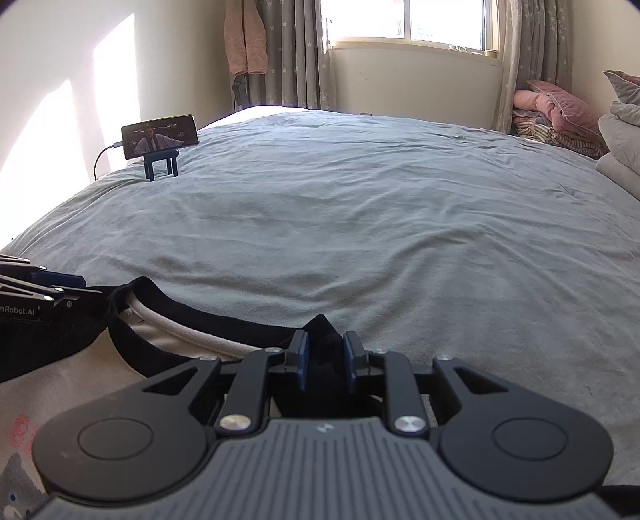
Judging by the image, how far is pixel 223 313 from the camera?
0.20 meters

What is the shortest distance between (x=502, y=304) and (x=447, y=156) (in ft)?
1.58

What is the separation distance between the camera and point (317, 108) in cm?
193.6

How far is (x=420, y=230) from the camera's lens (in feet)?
0.96

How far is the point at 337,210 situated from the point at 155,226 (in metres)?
0.22

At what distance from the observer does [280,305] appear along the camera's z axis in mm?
212

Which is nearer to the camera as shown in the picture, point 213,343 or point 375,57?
point 213,343

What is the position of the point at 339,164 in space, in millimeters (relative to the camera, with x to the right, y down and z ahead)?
(30, -179, 504)

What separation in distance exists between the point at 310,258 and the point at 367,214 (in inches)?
4.24

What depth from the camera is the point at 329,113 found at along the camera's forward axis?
113.0cm

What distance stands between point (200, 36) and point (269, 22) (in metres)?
0.50

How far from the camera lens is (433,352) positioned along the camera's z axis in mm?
169

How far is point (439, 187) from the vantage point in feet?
1.34

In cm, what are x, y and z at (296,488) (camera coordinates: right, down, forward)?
(-0.4, 3.7, 3.9)

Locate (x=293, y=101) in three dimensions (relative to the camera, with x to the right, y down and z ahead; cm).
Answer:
(-21.6, -120.9, 194.5)

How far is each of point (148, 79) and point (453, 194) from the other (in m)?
1.68

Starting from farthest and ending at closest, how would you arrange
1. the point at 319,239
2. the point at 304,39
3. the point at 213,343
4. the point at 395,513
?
the point at 304,39
the point at 319,239
the point at 213,343
the point at 395,513

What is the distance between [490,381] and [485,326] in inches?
5.27

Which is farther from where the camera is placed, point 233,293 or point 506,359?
point 233,293

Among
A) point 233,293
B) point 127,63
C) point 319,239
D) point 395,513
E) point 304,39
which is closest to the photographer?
point 395,513

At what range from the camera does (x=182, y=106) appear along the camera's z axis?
1.56 meters

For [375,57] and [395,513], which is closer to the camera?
[395,513]

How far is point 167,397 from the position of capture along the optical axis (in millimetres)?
60
